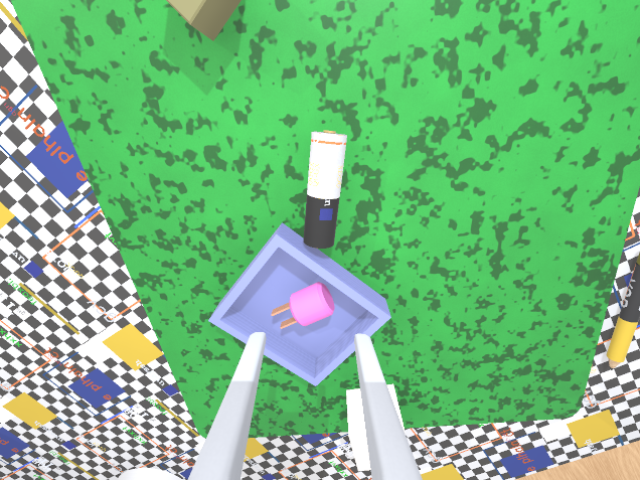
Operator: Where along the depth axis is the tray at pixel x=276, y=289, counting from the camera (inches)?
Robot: 8.6in
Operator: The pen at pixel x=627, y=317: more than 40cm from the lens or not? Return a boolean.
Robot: false
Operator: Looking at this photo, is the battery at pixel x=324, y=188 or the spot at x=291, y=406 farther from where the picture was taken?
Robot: the spot at x=291, y=406
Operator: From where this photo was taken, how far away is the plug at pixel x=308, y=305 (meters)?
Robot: 0.194m
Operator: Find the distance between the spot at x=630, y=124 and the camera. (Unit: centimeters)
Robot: 16.9cm
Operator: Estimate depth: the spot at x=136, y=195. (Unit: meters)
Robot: 0.197m
